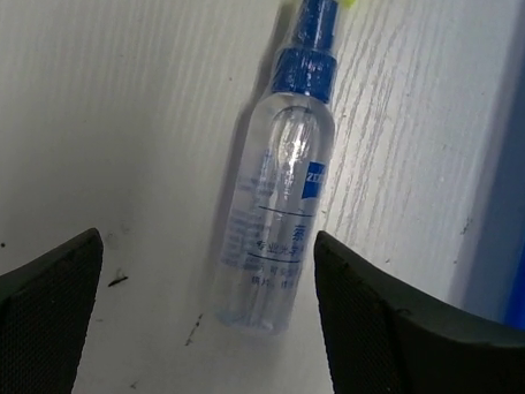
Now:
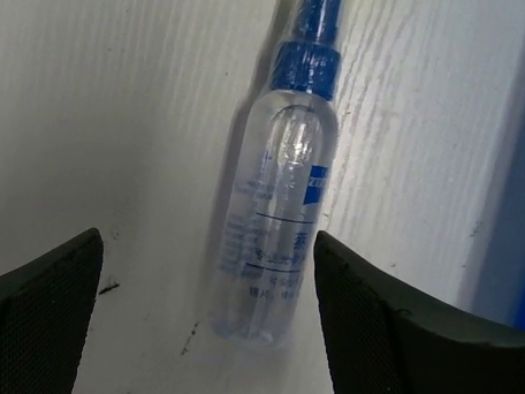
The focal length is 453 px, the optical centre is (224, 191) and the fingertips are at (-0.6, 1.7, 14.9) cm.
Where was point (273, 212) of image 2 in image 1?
[273, 206]
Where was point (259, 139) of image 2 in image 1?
[261, 139]
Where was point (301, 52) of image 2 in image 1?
[299, 58]
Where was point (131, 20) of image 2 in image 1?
[142, 29]
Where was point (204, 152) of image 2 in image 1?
[208, 152]
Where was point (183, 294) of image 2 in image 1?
[188, 287]
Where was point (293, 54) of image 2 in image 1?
[292, 60]
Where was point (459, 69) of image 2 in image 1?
[448, 76]
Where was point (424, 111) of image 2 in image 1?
[415, 114]
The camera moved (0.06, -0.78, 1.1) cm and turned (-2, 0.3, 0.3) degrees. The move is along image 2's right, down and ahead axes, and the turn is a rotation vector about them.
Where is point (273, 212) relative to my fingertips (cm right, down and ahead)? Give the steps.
Same point in image 1: (273, 206)
Lens distortion: small
Corrected for the turn = (273, 206) rotated by (2, -0.3, -0.3) degrees = (271, 190)
Shift in y = 190 - 212 = -22 px
Pixels from centre = 190 - 191 = -1 px
Depth = (focal length * move down - pixels from centre * move ahead) / shift = (453 * (-0.78) - (-1) * 1.1) / (-22) = (-353.34 - (-1.1)) / (-22) = -352.24 / (-22) = 16.0 cm
Right of the camera = (x - centre x) * depth / focal length = (273 - 224) * 16.0 / 453 = 1.7 cm
Down from the camera = (y - centre y) * depth / focal length = (212 - 191) * 16.0 / 453 = 0.7 cm
Offset = (right, down, depth) - fingertips = (1.7, 0.7, 16.0) - (-0.6, 1.7, 14.9) = (2.3, -1.0, 1.1) cm
Would the fingertips close on that exact spot? maybe
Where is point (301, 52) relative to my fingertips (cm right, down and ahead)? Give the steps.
Same point in image 1: (299, 58)
Lens distortion: small
Corrected for the turn = (299, 58) rotated by (2, -0.3, -0.3) degrees = (297, 40)
Shift in y = 40 - 52 = -12 px
Pixels from centre = 40 - 191 = -151 px
Depth = (focal length * move down - pixels from centre * move ahead) / shift = (453 * (-0.78) - (-151) * 1.1) / (-12) = (-353.34 - (-166.1)) / (-12) = -187.24 / (-12) = 15.6 cm
Right of the camera = (x - centre x) * depth / focal length = (301 - 224) * 15.6 / 453 = 2.7 cm
Down from the camera = (y - centre y) * depth / focal length = (52 - 191) * 15.6 / 453 = -4.8 cm
Offset = (right, down, depth) - fingertips = (2.7, -4.8, 15.6) - (-0.6, 1.7, 14.9) = (3.3, -6.5, 0.7) cm
Would the fingertips close on that exact spot? no
